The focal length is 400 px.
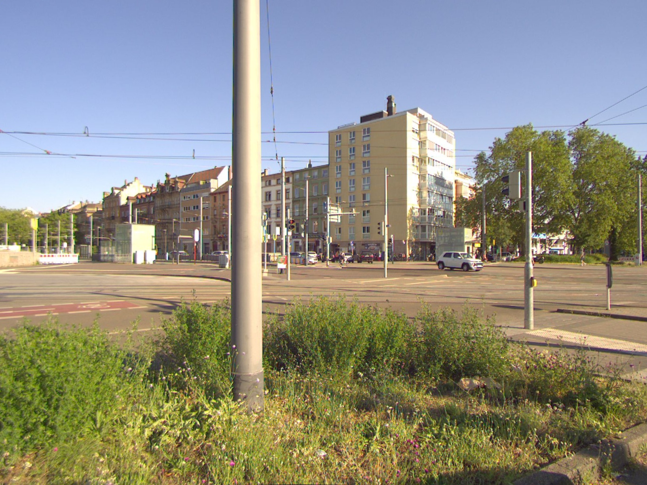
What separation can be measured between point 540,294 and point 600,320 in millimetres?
5109

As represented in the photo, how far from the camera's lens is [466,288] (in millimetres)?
15848

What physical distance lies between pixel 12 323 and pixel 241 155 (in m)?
7.39

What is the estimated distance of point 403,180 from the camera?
210 ft

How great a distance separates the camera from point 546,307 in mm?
10985

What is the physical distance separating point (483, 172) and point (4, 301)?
65874 millimetres

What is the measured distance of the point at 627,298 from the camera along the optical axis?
12.7 meters

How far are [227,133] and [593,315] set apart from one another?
959 cm

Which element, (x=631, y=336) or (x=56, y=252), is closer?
(x=631, y=336)

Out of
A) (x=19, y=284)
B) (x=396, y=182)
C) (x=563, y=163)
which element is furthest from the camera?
(x=396, y=182)

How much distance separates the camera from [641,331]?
7.75m

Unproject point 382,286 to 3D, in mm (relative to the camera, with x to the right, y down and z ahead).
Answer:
(2345, 1708, 16068)

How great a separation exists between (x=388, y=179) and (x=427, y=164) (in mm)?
7526

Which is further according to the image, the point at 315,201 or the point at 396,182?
the point at 315,201

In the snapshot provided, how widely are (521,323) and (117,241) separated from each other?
4404 cm

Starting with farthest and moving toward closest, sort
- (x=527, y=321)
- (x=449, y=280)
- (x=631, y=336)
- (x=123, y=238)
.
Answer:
(x=123, y=238) > (x=449, y=280) > (x=527, y=321) > (x=631, y=336)

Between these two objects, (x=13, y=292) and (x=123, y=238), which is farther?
(x=123, y=238)

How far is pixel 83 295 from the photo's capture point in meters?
12.5

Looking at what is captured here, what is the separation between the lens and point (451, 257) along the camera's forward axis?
34.5 meters

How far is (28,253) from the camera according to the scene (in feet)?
122

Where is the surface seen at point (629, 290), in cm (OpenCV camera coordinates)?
(1140, 174, 1549)

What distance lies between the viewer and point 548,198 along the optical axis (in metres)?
61.2

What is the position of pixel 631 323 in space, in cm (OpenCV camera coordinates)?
(636, 161, 856)
